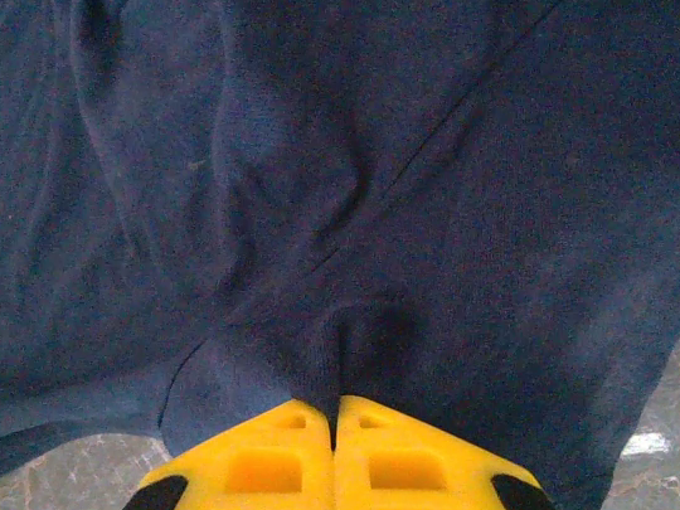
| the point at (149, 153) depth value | 19 centimeters |
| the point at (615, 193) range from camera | 14 centimeters |
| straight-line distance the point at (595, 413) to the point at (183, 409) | 14 centimeters |
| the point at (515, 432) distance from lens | 15 centimeters |
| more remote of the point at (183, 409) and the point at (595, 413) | the point at (183, 409) |
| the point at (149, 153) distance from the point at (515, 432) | 16 centimeters |
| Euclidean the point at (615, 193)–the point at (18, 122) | 28 centimeters |
